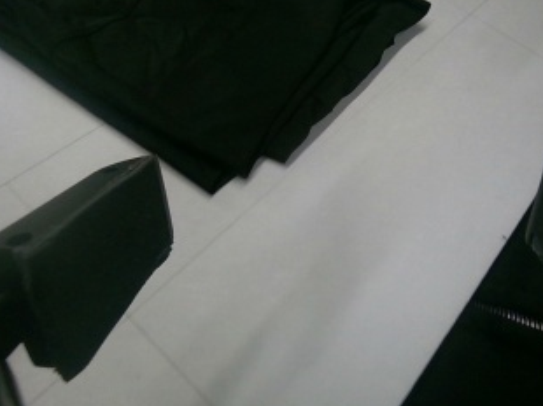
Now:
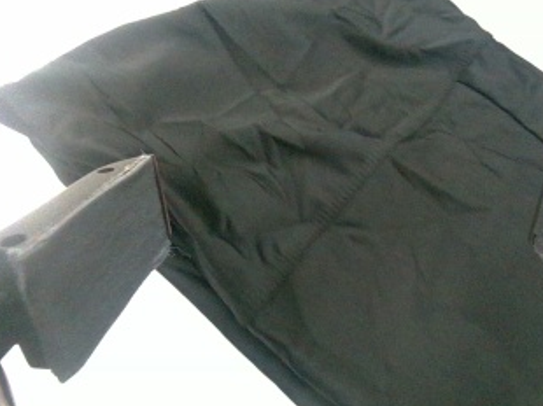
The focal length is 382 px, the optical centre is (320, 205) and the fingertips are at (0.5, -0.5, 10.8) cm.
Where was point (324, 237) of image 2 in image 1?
[124, 24]
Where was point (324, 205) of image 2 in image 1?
[123, 3]
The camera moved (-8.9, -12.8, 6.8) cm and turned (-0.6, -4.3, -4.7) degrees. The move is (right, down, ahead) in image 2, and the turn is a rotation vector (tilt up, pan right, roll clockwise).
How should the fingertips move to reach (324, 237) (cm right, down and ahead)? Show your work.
In image 1: (124, 24)
Lens distortion: small
Without the rotation = (124, 24) rotated by (0.6, 4.3, 4.7) degrees = (173, 11)
Shift in y = 11 − 237 = -226 px
Pixels from centre = 11 − 205 = -194 px
Depth = (focal length × move down − pixels from centre × move ahead) / shift = (382 × (-12.8) − (-194) × 6.8) / (-226) = (-4889.6 − (-1319.2)) / (-226) = -3570.4 / (-226) = 15.8 cm
Right of the camera = (x − centre x) × depth / focal length = (324 − 320) × 15.8 / 382 = 0.2 cm
Down from the camera = (y − centre y) × depth / focal length = (237 − 205) × 15.8 / 382 = 1.3 cm
Offset = (right, down, depth) − fingertips = (0.2, 1.3, 15.8) − (0.5, -0.5, 10.8) = (-0.3, 1.8, 5.0) cm
Between the fingers? no
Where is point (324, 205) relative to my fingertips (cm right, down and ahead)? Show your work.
In image 1: (123, 3)
Lens distortion: small
Without the rotation = (123, 3) rotated by (0.6, 4.3, 4.7) degrees = (174, -9)
Shift in y = -9 − 205 = -214 px
Pixels from centre = -9 − 205 = -214 px
Depth = (focal length × move down − pixels from centre × move ahead) / shift = (382 × (-12.8) − (-214) × 6.8) / (-214) = (-4889.6 − (-1455.2)) / (-214) = -3434.4 / (-214) = 16.0 cm
Right of the camera = (x − centre x) × depth / focal length = (324 − 320) × 16.0 / 382 = 0.2 cm
Down from the camera = (y − centre y) × depth / focal length = (205 − 205) × 16.0 / 382 = 0.0 cm
Offset = (right, down, depth) − fingertips = (0.2, 0.0, 16.0) − (0.5, -0.5, 10.8) = (-0.3, 0.5, 5.2) cm
Between the fingers? no
